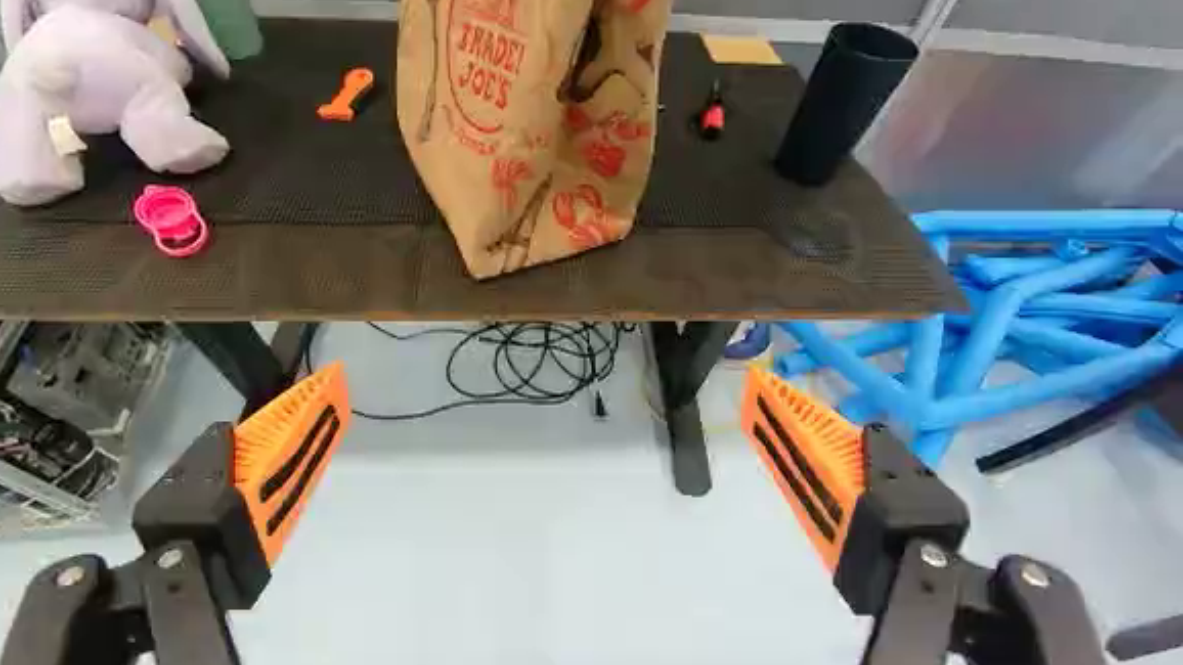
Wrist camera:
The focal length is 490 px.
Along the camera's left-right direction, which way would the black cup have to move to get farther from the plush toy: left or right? Right.
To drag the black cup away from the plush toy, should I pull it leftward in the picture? No.
